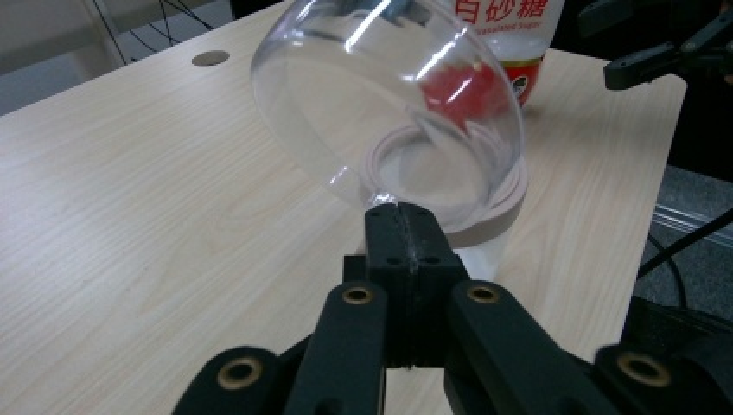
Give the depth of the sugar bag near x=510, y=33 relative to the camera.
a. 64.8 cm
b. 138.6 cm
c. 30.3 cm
c
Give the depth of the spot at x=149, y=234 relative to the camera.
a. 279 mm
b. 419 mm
a
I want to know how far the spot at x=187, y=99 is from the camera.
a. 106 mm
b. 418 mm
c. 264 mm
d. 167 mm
b
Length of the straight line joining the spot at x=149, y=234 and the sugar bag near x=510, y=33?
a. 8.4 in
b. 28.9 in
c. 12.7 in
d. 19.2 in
c
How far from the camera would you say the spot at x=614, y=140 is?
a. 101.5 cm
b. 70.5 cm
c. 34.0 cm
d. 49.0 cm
c
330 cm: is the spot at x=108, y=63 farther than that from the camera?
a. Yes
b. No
b
